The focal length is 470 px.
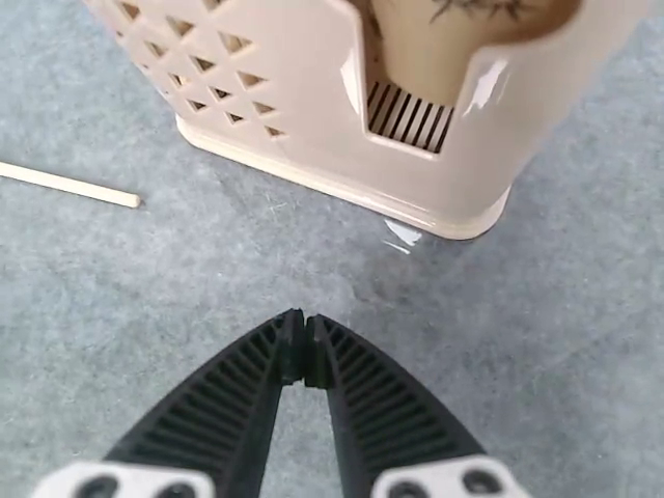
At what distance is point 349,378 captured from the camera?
10.5 centimetres

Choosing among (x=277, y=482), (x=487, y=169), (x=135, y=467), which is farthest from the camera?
(x=277, y=482)

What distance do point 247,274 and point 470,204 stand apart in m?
0.092

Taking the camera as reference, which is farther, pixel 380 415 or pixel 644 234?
pixel 644 234

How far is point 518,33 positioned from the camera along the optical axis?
3.37 inches

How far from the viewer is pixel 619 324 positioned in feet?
0.582

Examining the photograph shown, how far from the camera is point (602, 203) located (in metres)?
0.191

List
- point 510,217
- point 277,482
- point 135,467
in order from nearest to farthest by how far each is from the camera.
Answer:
point 135,467
point 277,482
point 510,217

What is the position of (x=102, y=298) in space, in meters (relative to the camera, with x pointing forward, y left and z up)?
(0.194, 0.099, -0.020)

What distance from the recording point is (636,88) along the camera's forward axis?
205 mm

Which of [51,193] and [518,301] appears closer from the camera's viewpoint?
[518,301]

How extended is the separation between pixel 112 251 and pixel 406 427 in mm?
159

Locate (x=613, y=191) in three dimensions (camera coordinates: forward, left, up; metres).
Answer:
(0.192, -0.111, 0.024)

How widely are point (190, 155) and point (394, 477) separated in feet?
0.574

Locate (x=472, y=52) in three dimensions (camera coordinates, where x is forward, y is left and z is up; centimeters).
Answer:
(9.5, -2.6, 4.0)

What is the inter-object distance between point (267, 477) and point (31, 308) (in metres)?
0.120

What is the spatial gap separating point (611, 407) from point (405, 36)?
149 millimetres

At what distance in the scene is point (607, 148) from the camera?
19.8 centimetres

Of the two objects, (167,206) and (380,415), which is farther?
(167,206)

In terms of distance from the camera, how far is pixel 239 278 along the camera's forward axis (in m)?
0.192

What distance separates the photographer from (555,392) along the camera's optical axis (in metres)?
0.172

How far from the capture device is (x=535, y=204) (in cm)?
19.3
